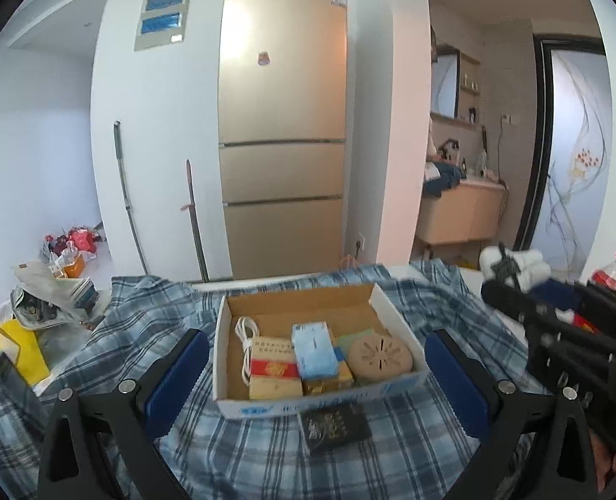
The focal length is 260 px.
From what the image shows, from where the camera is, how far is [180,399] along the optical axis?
76mm

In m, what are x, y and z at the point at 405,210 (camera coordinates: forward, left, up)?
(1.336, -0.532, 0.220)

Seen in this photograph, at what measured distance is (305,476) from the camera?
0.17m

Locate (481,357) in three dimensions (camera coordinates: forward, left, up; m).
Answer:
(0.278, -0.239, -0.148)

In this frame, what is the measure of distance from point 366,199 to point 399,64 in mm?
805

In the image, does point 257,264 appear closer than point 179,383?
No

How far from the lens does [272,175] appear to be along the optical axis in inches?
40.63

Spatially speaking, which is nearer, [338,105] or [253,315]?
[253,315]

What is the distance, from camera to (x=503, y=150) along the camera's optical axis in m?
1.51

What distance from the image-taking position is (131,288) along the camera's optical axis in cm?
37.7

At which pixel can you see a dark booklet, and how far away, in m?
(335,428), 0.207 m

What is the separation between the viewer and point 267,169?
101.5cm

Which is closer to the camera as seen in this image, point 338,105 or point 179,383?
point 179,383

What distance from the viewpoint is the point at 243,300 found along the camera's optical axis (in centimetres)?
37.8

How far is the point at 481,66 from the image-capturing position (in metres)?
1.38

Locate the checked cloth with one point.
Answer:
(275, 456)

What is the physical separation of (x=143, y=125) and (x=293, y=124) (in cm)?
98.4

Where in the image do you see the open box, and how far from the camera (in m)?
(386,313), 0.371 m

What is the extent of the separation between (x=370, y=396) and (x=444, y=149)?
6.111 ft

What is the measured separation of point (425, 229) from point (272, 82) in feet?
3.87
